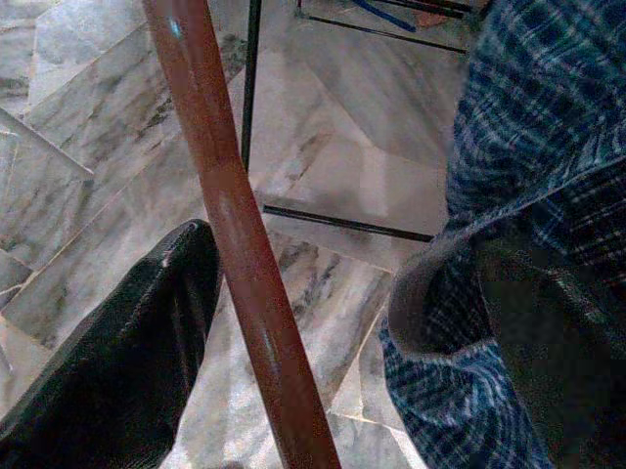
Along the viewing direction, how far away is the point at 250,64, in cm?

61.5

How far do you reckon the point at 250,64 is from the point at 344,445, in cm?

66.2

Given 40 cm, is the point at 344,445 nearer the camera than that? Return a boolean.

False

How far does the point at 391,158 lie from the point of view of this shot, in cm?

92.9

